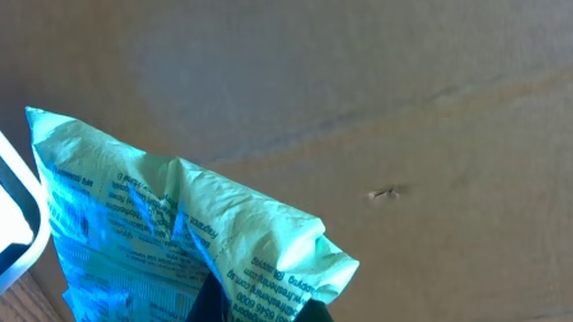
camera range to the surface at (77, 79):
21.5 cm
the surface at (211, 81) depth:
20.7 cm
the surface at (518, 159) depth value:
20.4 cm
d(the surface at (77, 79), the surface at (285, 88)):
11.2 cm
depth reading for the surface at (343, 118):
20.6 cm
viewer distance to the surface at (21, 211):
15.9 cm
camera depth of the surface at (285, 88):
20.4 cm
